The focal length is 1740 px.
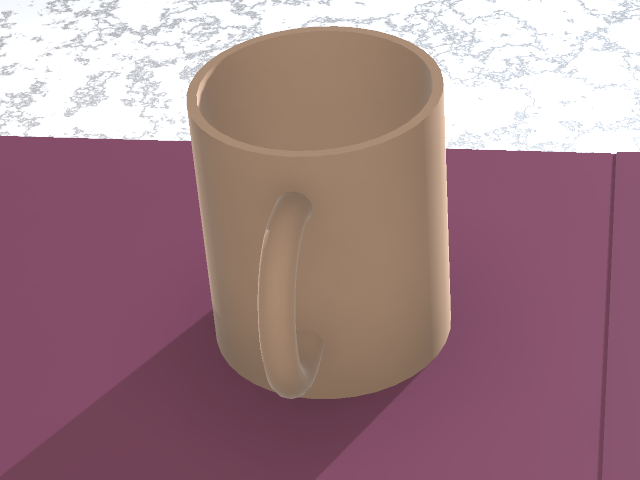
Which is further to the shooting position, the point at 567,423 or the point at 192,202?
the point at 192,202

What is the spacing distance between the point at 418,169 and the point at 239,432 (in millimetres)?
94

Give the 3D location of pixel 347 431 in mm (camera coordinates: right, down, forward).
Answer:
(8, 55, 504)

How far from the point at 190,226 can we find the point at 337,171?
5.31 inches

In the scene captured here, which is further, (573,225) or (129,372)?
(573,225)

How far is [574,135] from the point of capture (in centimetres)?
314.9

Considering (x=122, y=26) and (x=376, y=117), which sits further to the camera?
(x=122, y=26)

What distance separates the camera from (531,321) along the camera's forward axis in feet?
1.77

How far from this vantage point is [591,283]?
21.81 inches

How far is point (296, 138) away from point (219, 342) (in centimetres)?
6.8

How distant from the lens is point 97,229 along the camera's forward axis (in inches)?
23.54

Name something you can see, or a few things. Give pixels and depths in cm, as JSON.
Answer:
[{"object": "mug", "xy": [324, 206], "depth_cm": 47.7}]

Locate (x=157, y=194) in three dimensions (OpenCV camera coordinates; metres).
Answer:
(-0.057, -0.016, 0.613)

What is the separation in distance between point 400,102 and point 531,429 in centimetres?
10.6

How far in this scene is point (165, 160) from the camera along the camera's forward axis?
63.2 cm

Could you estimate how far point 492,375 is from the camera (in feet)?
1.71

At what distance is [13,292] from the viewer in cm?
57.1

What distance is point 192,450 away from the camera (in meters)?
0.50
